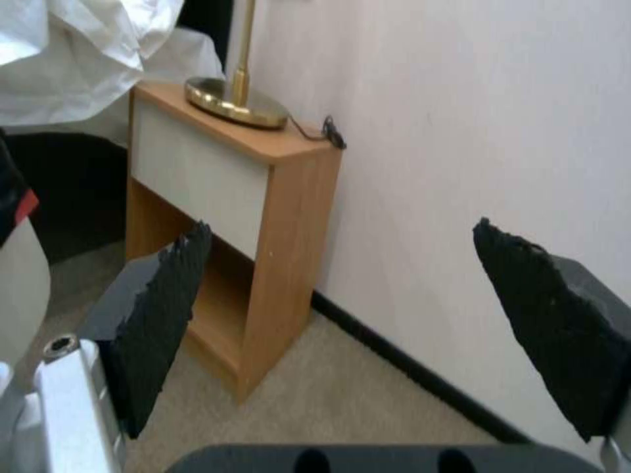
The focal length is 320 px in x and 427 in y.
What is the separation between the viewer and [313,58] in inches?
35.07

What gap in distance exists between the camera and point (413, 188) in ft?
2.709

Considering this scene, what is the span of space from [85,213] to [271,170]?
66.2 cm

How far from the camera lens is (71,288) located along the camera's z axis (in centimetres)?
83.4

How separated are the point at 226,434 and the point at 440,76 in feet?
2.511

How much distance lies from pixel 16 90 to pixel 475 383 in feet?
3.497

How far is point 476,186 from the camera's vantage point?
2.480 ft

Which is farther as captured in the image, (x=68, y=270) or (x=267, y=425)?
(x=68, y=270)

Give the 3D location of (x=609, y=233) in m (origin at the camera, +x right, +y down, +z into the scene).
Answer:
(0.606, -0.001, 0.655)

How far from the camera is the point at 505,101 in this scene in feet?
2.300

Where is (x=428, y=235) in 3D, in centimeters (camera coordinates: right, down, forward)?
(29.2, 0.2, 82.9)

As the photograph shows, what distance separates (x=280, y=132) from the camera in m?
0.688

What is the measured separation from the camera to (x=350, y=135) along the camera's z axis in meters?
0.881

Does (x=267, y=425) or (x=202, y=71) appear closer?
(x=267, y=425)

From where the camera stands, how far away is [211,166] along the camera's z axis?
60.9cm

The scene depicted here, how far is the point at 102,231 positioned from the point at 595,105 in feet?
4.104

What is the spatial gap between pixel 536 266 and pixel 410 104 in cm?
76.3

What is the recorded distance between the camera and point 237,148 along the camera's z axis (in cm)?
56.4

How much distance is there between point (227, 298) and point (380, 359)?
0.464m

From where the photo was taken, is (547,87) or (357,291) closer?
(547,87)

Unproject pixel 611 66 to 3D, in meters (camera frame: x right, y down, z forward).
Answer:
(0.569, -0.242, 0.613)
